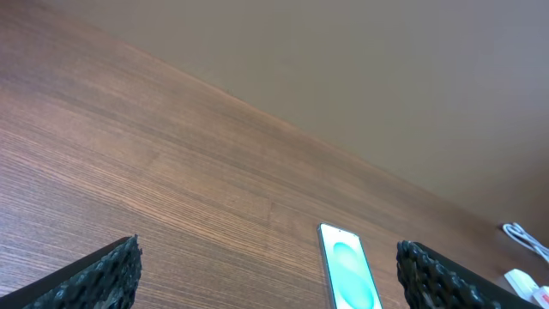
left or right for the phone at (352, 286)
For the phone at (352, 286), it's right.
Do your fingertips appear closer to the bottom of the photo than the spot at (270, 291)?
No.
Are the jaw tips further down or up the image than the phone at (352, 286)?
In the image, the jaw tips appear further up.
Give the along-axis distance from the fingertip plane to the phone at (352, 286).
About 15.7 cm along the axis.
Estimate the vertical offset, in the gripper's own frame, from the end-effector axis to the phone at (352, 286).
Shift 21.3 cm down.
